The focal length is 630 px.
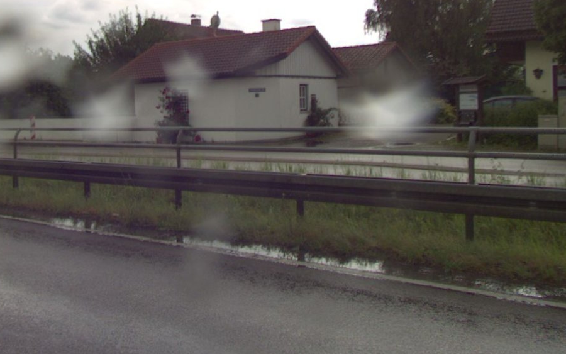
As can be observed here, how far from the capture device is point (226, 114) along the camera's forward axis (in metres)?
25.6

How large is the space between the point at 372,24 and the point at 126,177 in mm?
51355

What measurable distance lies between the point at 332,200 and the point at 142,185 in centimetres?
293

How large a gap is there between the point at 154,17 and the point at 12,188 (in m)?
25.1

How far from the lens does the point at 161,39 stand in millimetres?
32694

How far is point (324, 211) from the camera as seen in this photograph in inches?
348

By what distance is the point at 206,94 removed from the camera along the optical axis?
26.0 meters

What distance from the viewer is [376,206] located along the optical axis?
736 centimetres

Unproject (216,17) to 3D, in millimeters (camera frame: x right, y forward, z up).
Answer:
(-4984, 46679, 11709)

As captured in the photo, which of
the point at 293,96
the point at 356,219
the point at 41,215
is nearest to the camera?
the point at 356,219

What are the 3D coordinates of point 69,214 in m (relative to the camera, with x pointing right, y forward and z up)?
(-3.23, 9.26, -0.59)

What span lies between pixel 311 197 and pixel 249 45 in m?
20.5

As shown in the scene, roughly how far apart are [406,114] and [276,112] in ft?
49.9

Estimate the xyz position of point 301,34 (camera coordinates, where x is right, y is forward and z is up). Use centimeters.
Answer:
(76, 2678, 587)

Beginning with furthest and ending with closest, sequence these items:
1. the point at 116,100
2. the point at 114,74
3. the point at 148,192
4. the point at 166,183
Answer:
the point at 116,100 → the point at 114,74 → the point at 148,192 → the point at 166,183

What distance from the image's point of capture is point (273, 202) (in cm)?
937

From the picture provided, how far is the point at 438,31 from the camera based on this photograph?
52.3 m

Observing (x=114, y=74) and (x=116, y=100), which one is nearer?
(x=114, y=74)

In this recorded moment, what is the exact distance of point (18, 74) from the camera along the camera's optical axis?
2826 cm

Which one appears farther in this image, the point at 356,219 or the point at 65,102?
the point at 65,102

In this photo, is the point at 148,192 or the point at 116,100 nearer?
the point at 148,192

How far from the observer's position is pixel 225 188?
326 inches

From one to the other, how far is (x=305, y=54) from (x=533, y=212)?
21.9m
